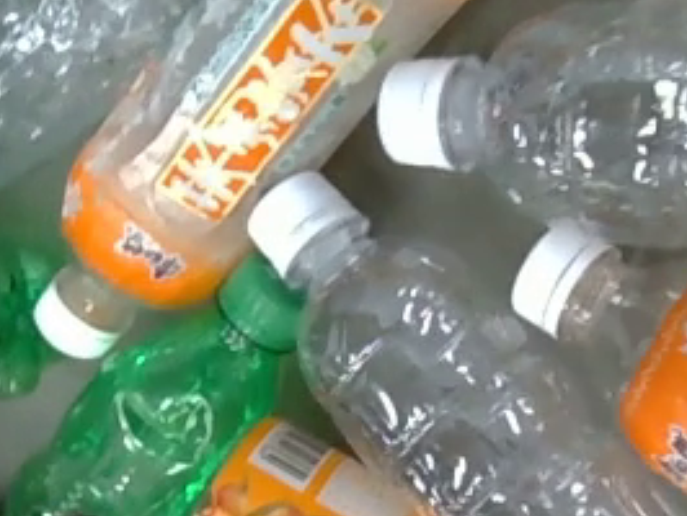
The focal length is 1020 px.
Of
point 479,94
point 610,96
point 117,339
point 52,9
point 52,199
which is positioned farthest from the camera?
point 52,199

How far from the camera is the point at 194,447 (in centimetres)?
33.4

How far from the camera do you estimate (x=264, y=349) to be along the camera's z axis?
13.14 inches

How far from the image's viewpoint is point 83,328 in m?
0.364

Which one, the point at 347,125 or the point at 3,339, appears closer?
the point at 347,125

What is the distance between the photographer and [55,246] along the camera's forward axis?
1.332ft

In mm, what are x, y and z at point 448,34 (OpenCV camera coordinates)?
(33, -69, 327)

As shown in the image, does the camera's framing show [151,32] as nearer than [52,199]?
Yes

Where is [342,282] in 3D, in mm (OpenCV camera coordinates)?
(0, 8, 304)

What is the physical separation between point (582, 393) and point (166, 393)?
13.8 cm

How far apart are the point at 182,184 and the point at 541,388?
0.403 ft

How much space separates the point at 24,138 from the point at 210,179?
0.302 feet

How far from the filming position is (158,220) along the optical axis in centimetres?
31.9

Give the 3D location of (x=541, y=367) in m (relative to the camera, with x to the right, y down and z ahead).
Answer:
(0.057, 0.032, 0.287)

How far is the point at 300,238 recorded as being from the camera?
312 millimetres

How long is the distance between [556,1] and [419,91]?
0.183 ft

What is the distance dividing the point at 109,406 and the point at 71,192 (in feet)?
0.236

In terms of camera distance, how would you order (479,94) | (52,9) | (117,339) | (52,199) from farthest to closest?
(52,199) > (117,339) > (52,9) > (479,94)

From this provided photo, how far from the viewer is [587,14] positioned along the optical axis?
10.28 inches

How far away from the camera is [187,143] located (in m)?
0.308

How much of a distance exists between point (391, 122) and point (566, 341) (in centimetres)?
8.0

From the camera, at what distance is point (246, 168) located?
311mm

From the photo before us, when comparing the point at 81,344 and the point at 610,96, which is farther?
the point at 81,344
